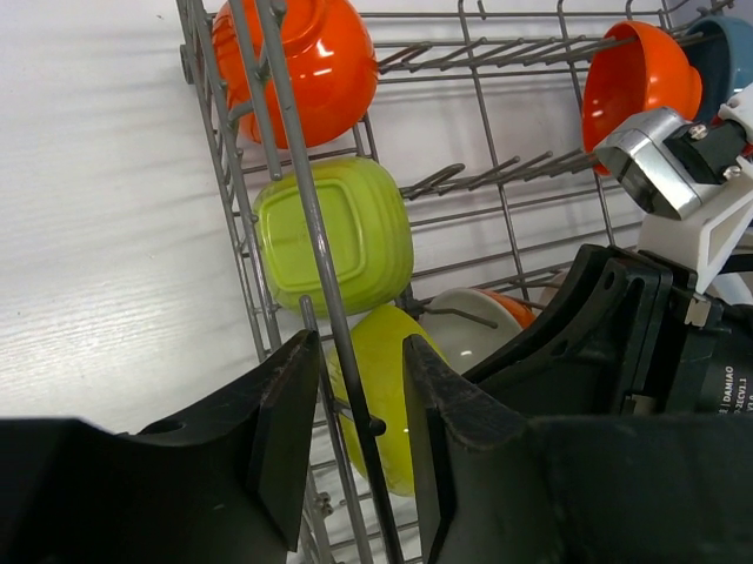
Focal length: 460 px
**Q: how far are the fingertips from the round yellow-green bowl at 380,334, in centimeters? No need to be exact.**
10 cm

